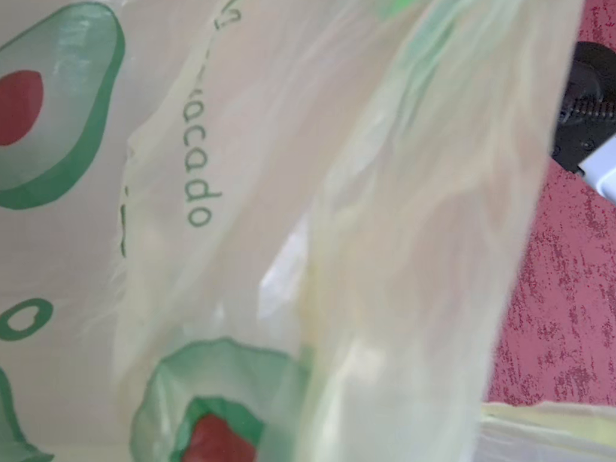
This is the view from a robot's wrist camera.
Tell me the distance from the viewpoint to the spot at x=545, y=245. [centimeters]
67.9

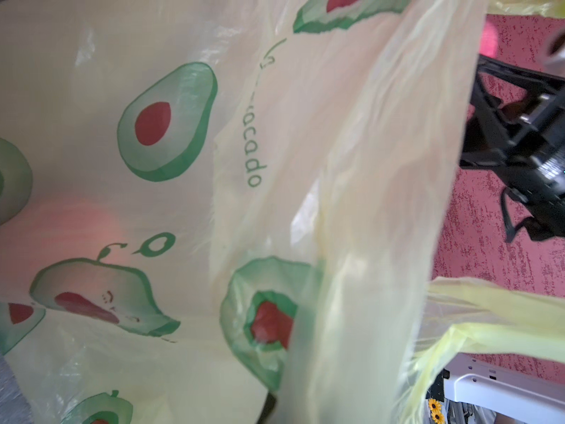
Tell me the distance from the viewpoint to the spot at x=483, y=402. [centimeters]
34.2

